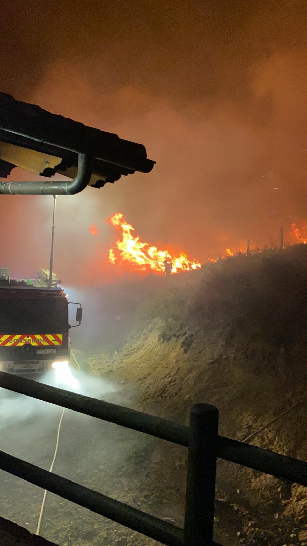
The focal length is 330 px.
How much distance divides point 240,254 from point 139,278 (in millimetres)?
15923

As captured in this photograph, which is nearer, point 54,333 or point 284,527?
point 284,527

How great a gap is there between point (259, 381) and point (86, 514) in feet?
14.9

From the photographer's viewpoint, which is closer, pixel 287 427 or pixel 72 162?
pixel 72 162

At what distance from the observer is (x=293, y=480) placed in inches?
54.6

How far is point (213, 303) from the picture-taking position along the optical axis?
11.5 metres

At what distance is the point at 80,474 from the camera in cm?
552

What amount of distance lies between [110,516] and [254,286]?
9914mm

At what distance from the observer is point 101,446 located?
6.55 m

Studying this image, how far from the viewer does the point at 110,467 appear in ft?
19.1

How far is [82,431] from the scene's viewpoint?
7.07m

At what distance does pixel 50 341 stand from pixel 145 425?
25.4 feet

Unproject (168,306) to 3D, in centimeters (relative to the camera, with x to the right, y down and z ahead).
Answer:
(65, 147, 1443)

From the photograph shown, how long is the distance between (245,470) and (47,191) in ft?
17.9

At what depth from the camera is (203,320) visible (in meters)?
11.3

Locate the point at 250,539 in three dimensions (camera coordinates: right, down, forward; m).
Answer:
(1.22, 3.35, 4.15)

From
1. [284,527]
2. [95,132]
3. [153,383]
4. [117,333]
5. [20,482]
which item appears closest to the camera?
[95,132]

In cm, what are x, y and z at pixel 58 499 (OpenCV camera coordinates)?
(-138, 327, 475)

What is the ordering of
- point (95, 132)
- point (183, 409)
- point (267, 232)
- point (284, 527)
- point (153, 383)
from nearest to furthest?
point (95, 132), point (284, 527), point (183, 409), point (153, 383), point (267, 232)

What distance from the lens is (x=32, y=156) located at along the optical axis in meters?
3.28

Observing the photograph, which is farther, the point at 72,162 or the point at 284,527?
the point at 284,527

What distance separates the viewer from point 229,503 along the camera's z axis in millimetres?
4961

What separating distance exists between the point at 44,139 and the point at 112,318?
67.8 ft
